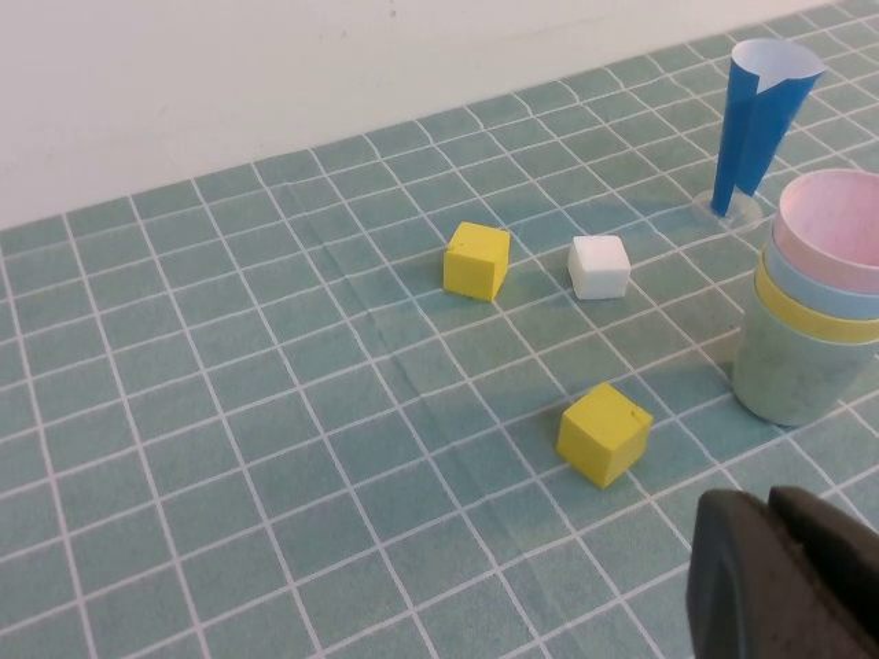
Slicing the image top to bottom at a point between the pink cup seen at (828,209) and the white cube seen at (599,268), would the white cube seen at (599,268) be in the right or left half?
left

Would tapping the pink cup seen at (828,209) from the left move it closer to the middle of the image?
no

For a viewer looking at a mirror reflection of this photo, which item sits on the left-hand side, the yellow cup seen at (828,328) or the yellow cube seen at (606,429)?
the yellow cup

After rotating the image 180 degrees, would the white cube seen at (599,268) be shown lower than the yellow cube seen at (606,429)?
yes

